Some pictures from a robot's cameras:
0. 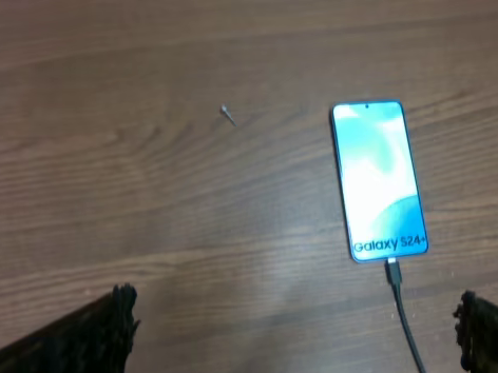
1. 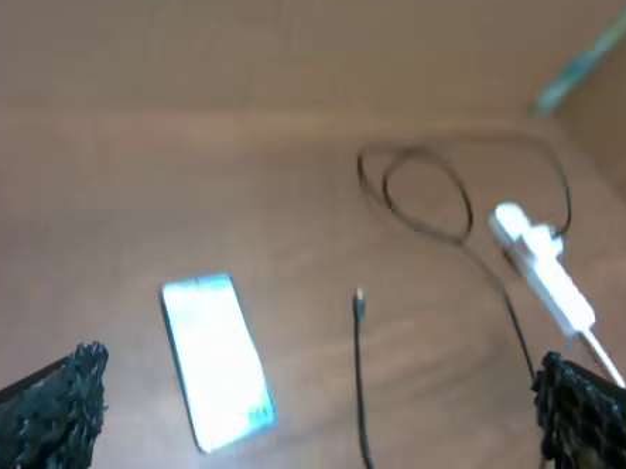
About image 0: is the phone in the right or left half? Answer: right
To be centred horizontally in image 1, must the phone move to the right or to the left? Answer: right
